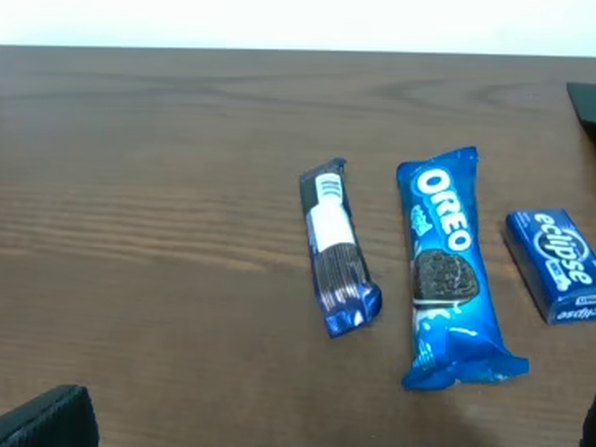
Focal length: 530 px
width of the small blue Eclipse box in scene: 4cm
